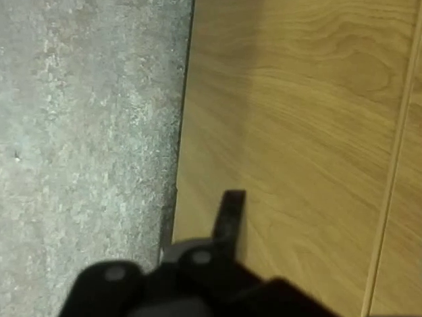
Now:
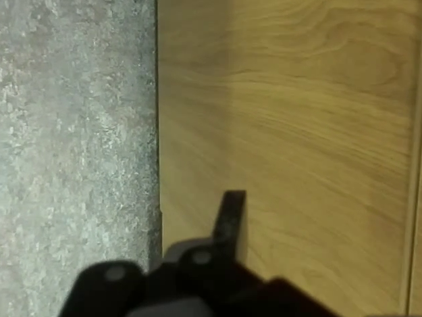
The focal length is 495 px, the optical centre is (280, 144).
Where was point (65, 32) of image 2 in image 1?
[108, 12]
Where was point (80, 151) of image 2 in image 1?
[109, 124]
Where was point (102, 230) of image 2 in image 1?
[120, 200]
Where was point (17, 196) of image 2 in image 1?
[47, 159]
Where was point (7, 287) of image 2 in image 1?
[29, 242]
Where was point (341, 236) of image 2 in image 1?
[330, 217]
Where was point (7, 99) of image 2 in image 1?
[49, 68]
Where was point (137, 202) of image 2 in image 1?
[155, 178]
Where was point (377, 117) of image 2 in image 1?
[368, 118]
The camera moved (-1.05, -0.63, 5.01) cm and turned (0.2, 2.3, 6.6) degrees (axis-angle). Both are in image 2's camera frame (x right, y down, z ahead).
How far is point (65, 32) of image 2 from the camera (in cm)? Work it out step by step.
Same point in image 1: (108, 12)
Lens distortion: small
With the camera's turn undone = (108, 12) rotated by (-0.2, -2.3, -6.6) degrees = (71, 34)
Disparity in x = 71 - 65 = 6 px, too small to triangulate
Estimated depth ≈ 79.1 cm
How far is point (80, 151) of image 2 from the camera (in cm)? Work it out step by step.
Same point in image 1: (109, 124)
Lens distortion: small
With the camera's turn undone = (109, 124) rotated by (-0.2, -2.3, -6.6) degrees = (85, 147)
Disparity in x = 85 - 80 = 5 px, too small to triangulate
Estimated depth ≈ 83.2 cm
